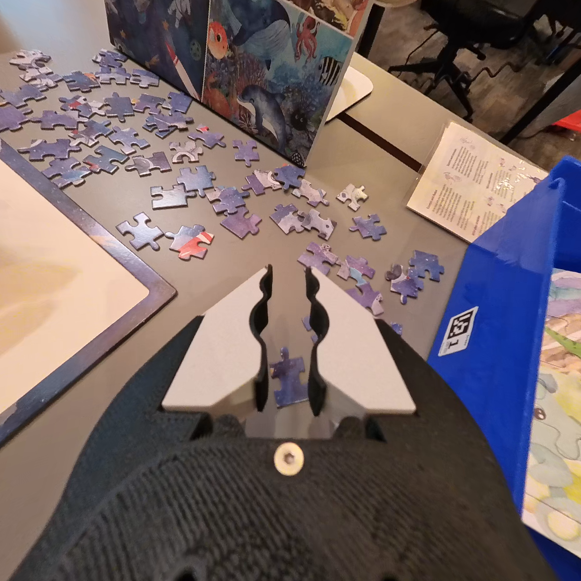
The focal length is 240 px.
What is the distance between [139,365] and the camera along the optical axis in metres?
0.176

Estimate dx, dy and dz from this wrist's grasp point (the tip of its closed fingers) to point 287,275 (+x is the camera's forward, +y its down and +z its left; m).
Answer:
(0.072, 0.001, 0.003)

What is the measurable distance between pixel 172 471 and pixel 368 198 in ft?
0.976

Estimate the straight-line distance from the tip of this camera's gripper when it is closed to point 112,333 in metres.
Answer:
0.142

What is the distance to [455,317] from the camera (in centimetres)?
21.0

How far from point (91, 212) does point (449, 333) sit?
0.328 metres

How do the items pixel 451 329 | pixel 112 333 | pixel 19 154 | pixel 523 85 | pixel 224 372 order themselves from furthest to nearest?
pixel 523 85
pixel 19 154
pixel 451 329
pixel 112 333
pixel 224 372

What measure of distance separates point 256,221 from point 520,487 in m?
0.238

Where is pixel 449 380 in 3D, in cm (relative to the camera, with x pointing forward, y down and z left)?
(16.7, 6.2, -10.9)

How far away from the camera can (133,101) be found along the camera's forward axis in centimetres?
28.1

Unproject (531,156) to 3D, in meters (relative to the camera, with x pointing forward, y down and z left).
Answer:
(1.679, -0.924, -1.658)

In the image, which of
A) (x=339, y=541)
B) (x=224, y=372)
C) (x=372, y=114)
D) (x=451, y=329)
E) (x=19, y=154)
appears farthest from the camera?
(x=372, y=114)

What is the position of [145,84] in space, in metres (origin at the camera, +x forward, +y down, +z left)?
(0.295, -0.249, 0.175)

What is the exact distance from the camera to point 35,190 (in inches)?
8.51

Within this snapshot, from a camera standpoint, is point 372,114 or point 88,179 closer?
point 88,179

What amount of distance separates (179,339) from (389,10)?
3619mm

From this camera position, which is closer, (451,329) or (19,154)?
(451,329)

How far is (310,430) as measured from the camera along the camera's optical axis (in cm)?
17.7

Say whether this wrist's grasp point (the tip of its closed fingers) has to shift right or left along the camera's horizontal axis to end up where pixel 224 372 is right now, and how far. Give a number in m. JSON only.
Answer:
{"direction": "left", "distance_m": 0.019}

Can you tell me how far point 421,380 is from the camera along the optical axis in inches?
2.77

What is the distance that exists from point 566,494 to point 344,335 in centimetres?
18.9

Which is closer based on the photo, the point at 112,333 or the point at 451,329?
the point at 112,333

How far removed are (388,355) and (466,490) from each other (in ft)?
0.116

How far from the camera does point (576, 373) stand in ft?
0.583

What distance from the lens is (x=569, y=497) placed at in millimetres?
144

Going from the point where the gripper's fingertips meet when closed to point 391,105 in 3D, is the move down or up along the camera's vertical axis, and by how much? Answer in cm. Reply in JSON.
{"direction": "up", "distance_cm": 26.6}

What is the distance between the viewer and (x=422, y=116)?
1.221 ft
